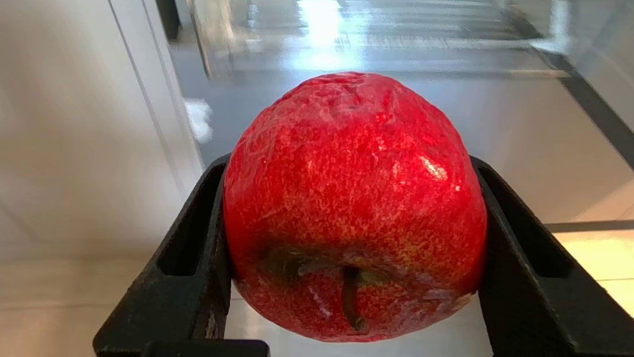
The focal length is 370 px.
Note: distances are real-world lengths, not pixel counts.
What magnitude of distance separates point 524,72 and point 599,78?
0.086 metres

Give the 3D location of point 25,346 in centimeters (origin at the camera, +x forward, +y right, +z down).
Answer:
(104.3, -78.8, 45.5)

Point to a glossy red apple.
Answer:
(355,198)

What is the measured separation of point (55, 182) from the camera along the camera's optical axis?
2.964 ft

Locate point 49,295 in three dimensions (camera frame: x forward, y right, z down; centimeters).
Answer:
(112.7, -78.2, 34.1)

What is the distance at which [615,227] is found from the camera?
131.0cm

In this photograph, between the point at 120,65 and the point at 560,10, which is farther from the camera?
the point at 120,65

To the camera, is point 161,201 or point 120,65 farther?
point 161,201

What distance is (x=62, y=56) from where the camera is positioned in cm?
65.5

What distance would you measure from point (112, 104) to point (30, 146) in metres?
0.234

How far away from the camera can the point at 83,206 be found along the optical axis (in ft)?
3.209

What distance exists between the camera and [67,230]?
1.059 metres

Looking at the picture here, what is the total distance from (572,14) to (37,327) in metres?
1.402

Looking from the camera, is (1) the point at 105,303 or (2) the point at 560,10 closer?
(2) the point at 560,10

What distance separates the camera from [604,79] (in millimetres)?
456

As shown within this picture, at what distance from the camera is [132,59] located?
0.670 metres

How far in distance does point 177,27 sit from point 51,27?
19.4 centimetres

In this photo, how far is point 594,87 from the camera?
0.471 meters
